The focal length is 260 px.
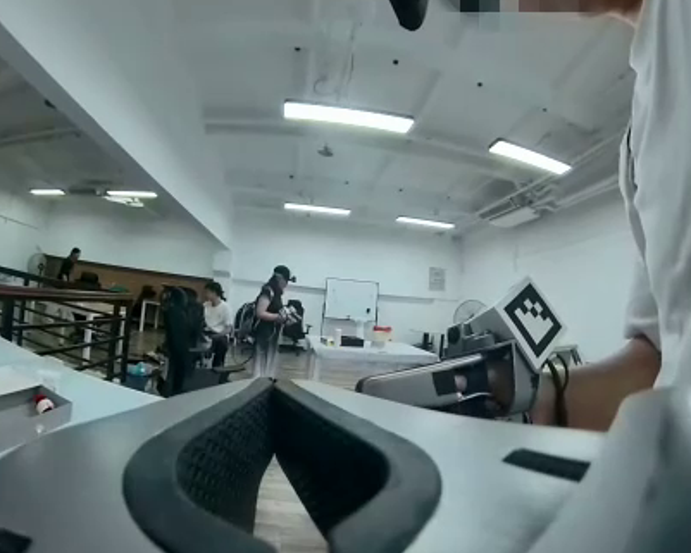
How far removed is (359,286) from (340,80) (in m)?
4.182

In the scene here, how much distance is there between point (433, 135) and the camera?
11.616 feet

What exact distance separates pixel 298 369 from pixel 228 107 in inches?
170.48

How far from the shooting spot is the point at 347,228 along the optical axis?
5.949 metres

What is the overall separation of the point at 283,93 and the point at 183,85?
1197 mm

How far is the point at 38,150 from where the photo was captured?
93.48 inches

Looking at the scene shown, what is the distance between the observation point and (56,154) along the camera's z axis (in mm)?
2637

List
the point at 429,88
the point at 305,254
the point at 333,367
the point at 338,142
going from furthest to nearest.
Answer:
the point at 305,254 → the point at 333,367 → the point at 338,142 → the point at 429,88

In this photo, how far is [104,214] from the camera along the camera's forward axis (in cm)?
445.2

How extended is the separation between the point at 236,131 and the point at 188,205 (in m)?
1.255

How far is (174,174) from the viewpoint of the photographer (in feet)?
7.616

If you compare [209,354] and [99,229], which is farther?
[99,229]

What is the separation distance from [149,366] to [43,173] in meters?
5.972

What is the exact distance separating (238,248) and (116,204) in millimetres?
3407

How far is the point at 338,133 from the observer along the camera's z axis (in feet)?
10.689

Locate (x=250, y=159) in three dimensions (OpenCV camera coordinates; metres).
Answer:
(-1.520, -1.981, 3.888)

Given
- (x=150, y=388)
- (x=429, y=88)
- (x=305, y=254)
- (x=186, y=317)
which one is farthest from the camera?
(x=305, y=254)

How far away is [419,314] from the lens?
628.0 centimetres

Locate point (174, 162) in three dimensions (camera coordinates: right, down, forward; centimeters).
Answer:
(-181.7, -125.9, 227.0)

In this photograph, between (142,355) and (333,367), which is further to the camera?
(333,367)

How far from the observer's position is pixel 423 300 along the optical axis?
6.315 metres

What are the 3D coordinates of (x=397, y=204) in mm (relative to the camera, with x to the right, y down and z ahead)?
(1116, -1493, 5473)
